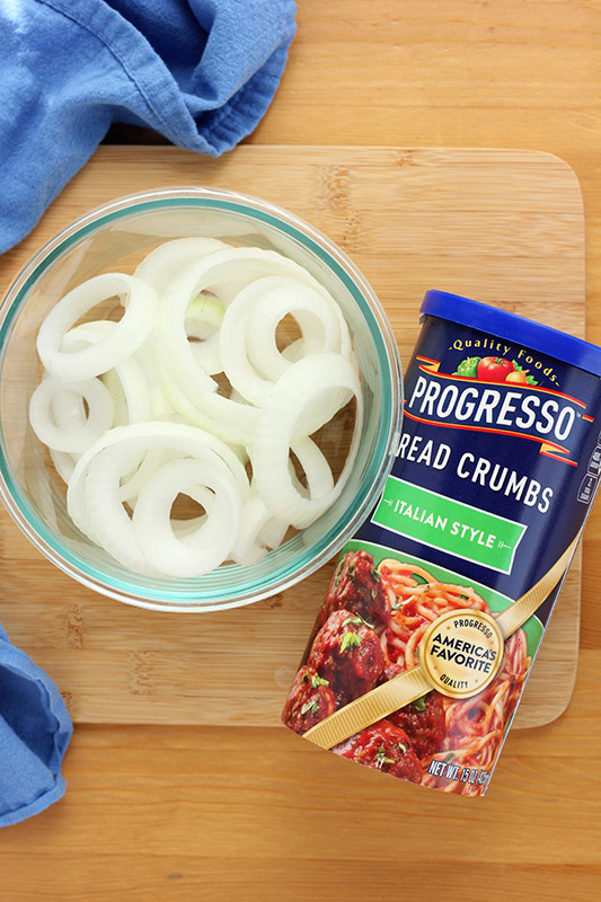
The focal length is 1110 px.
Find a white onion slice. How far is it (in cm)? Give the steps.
Pixel: (182, 350)
Opposite edges: (206, 424), (231, 248)
Size in pixels = sqrt((231 - 206)^2 + (424 - 248)^2) = 178 px
Actual size: about 7.9 cm
Depth = focal length * actual size / size in pixels = 1110 * 7.9 / 178 = 49.3 cm
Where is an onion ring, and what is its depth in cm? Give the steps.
Pixel: (283, 433)
Opposite edges: (279, 519), (321, 354)
Size in pixels = sqrt((321 - 279)^2 + (519 - 354)^2) = 170 px
Actual size: about 7.4 cm
Depth = focal length * actual size / size in pixels = 1110 * 7.4 / 170 = 48.3 cm
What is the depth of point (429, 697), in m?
0.469
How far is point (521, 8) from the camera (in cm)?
55.4
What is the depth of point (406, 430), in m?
0.485
